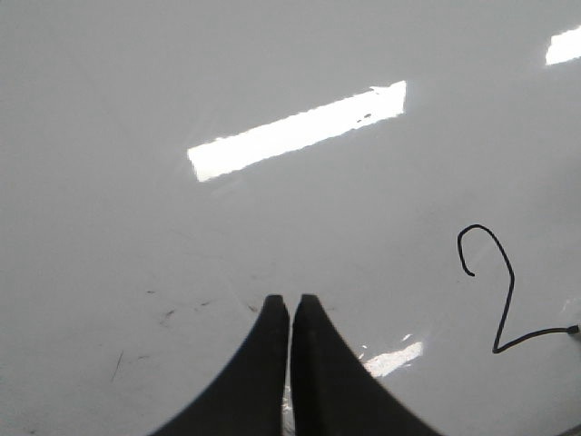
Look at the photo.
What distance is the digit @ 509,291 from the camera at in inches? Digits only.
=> 12.3
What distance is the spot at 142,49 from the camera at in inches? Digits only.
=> 13.6
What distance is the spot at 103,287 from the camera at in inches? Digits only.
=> 11.0
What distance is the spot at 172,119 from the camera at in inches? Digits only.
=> 12.9
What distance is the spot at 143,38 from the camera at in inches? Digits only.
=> 13.7
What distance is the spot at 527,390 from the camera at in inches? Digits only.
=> 11.4
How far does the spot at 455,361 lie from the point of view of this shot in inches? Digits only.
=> 11.4
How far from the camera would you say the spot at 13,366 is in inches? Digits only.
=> 10.1
